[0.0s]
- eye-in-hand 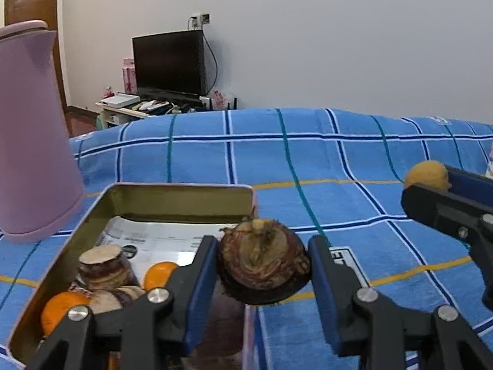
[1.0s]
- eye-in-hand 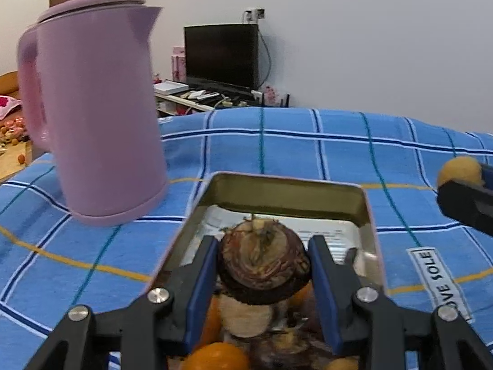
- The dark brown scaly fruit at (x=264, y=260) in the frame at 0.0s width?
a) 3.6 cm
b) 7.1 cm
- a
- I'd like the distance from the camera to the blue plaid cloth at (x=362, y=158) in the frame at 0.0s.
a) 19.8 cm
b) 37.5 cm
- b
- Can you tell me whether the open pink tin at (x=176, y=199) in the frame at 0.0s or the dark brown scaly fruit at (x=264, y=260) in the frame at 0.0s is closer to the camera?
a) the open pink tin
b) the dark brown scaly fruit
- b
